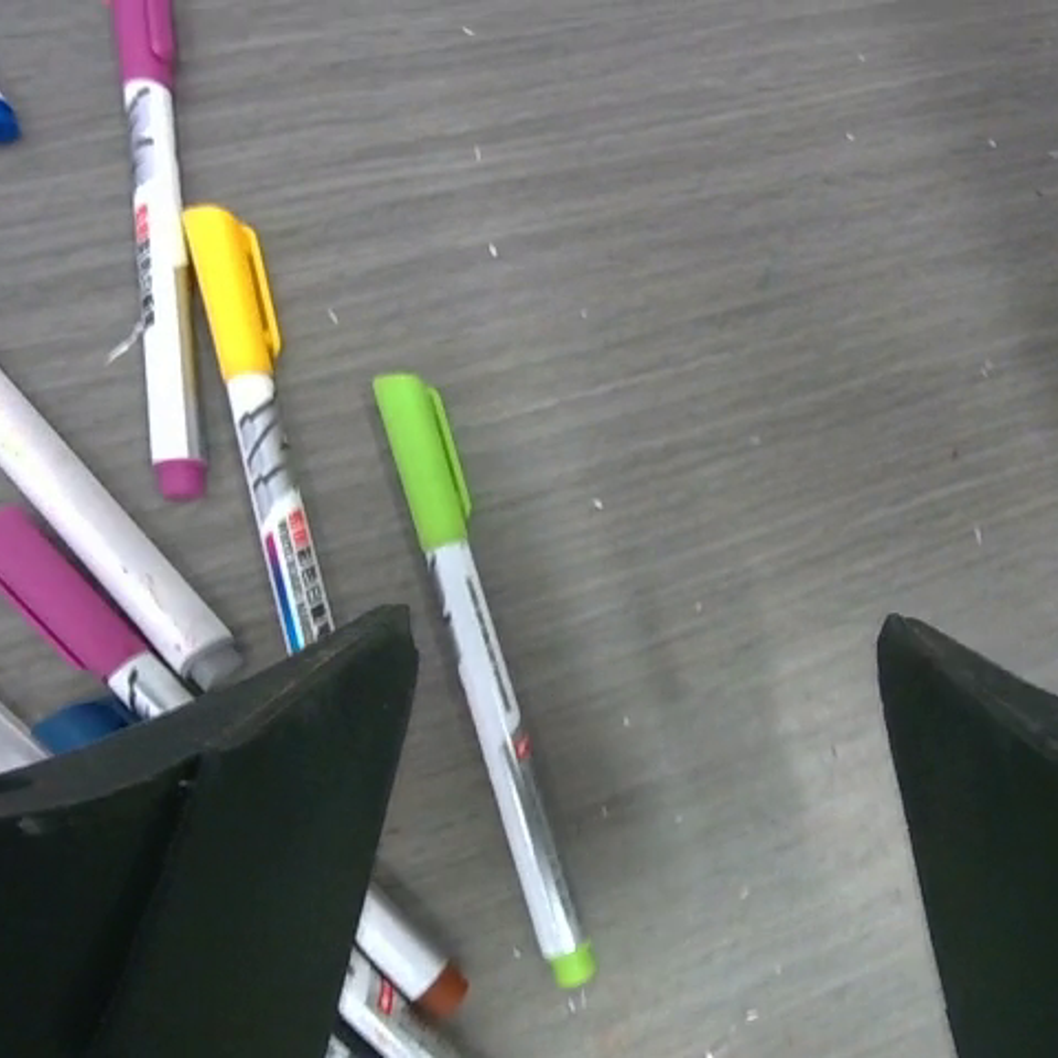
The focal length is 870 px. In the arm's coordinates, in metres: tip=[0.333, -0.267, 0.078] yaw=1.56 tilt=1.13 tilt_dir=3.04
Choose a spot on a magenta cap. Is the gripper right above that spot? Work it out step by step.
Magenta cap: at (18, 556)
Where the gripper would land: (597, 661)
Gap right in the image ≈ -0.123 m
Gap up in the image ≈ 0.017 m
Image right, in the arm's axes = (cos(yaw), sin(yaw)) = (cos(1.56), sin(1.56)) = (0.011, 1.000)
Image up, in the arm's axes = (-sin(yaw), cos(yaw)) = (-1.000, 0.011)
Move = gap right * image right + gap up * image up = -0.123 * (0.011, 1.000) + 0.017 * (-1.000, 0.011) = (-0.018, -0.123) m
New position = tip + move = (0.333, -0.267) + (-0.018, -0.123) = (0.315, -0.390) m
Length of the move = sqrt((-0.018)^2 + (-0.123)^2) = 0.124 m
Lined up (within 0.02 m)? 0.124 >= 0.02, so no
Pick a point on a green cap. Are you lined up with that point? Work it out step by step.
Green cap: at (408, 406)
Where the gripper would land: (597, 661)
Gap right in the image ≈ -0.047 m
Gap up in the image ≈ 0.055 m
Image right, in the arm's axes = (cos(yaw), sin(yaw)) = (cos(1.56), sin(1.56)) = (0.011, 1.000)
Image up, in the arm's axes = (-sin(yaw), cos(yaw)) = (-1.000, 0.011)
Move = gap right * image right + gap up * image up = -0.047 * (0.011, 1.000) + 0.055 * (-1.000, 0.011) = (-0.056, -0.046) m
New position = tip + move = (0.333, -0.267) + (-0.056, -0.046) = (0.277, -0.313) m
Length of the move = sqrt((-0.056)^2 + (-0.046)^2) = 0.072 m
Lined up (within 0.02 m)? 0.072 >= 0.02, so no
